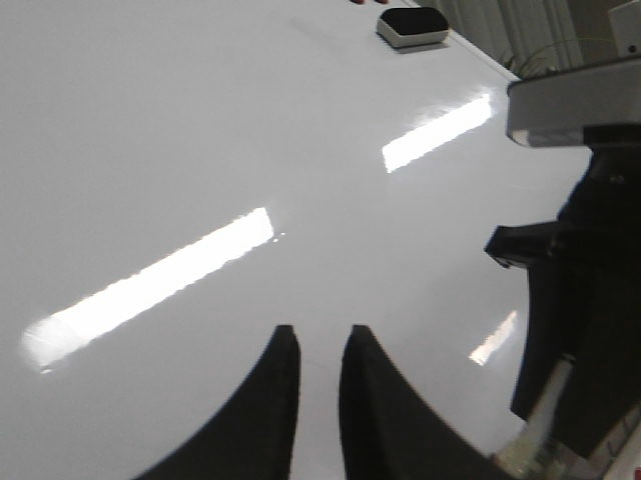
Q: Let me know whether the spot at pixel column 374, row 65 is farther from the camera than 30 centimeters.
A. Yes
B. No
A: A
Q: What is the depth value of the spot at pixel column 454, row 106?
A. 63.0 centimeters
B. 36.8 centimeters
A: A
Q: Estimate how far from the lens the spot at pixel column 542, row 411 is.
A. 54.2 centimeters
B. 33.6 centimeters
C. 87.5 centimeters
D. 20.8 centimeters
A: D
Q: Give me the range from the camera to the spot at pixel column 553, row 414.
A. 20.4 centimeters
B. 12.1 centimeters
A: A
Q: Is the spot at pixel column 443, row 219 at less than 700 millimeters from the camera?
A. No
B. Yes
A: B
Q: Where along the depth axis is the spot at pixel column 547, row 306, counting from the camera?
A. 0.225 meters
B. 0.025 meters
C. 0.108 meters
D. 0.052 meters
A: A
